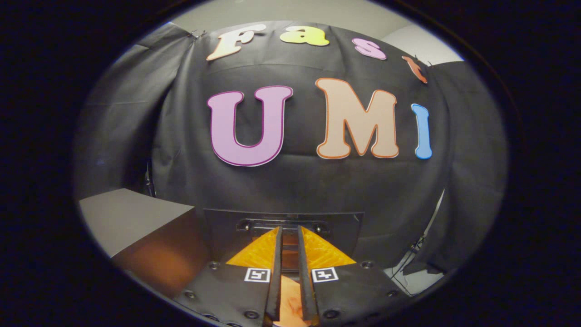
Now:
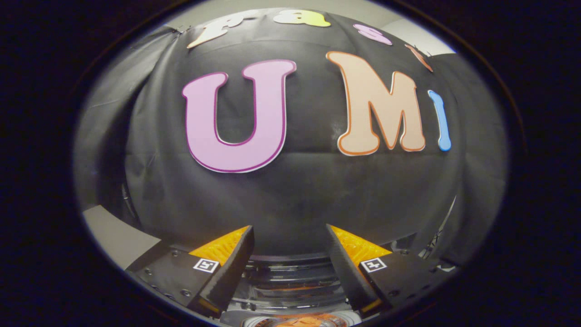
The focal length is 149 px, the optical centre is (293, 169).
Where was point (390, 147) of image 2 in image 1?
[360, 154]
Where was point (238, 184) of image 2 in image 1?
[247, 175]
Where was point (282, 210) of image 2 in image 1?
[277, 195]
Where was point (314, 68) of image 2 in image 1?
[307, 91]
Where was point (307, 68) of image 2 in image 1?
[301, 91]
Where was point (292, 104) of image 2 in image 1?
[288, 121]
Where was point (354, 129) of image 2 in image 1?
[330, 140]
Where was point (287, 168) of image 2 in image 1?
[282, 165]
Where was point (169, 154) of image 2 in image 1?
[195, 150]
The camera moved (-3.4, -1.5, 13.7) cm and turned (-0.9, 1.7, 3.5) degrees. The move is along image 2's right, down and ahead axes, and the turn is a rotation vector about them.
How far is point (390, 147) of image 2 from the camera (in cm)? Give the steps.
Same point in image 1: (360, 154)
Lens distortion: too large to triangulate
Depth by eye ~ 29.7 cm
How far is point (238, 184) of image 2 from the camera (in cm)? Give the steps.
Same point in image 1: (247, 175)
Lens distortion: small
Without the rotation = (247, 175) rotated by (0.9, -1.7, -3.5) degrees = (243, 176)
Shift in y = 176 - 184 = -8 px, too small to triangulate
Depth by eye ~ 31.4 cm
